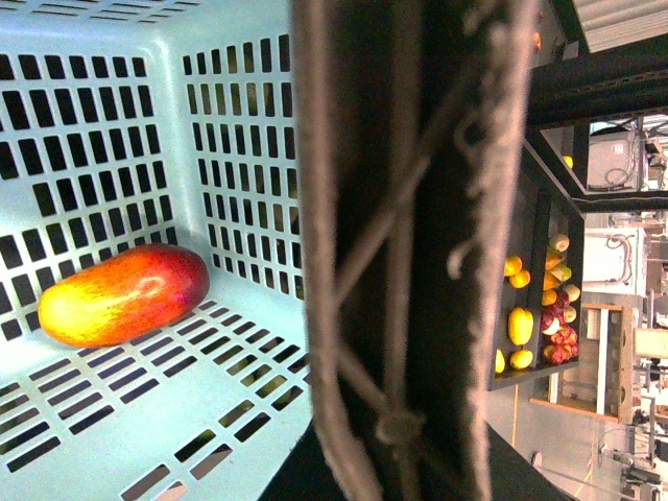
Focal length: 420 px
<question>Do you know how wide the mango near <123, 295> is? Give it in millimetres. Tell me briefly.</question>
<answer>The mango near <123, 295> has a width of 56 millimeters.</answer>
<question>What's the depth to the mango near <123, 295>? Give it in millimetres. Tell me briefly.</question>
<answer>The camera is separated from the mango near <123, 295> by 271 millimeters.</answer>
